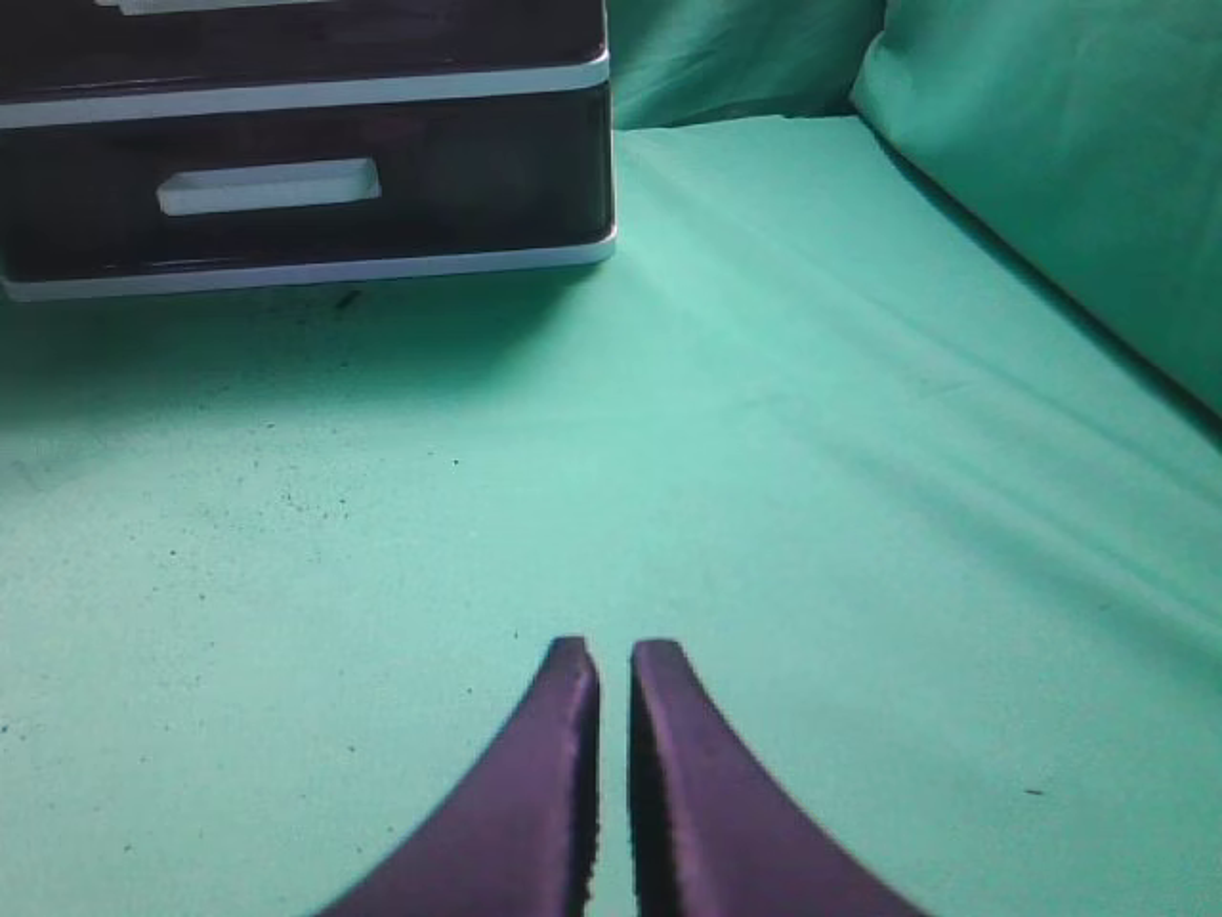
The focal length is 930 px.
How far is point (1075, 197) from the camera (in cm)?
39.7
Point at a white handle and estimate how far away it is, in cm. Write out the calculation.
Position in the image: (340, 180)
Opposite edges: (157, 195), (376, 179)
Size in the image = √((376 − 157)² + (195 − 179)²) = 220 px
Physical size ≈ 8.8 cm
Distance from the camera = focal length × physical size ÷ size in the image = 930 × 8.8 ÷ 220 = 37.2 cm
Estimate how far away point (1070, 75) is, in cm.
39.1
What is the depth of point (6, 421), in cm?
39.4
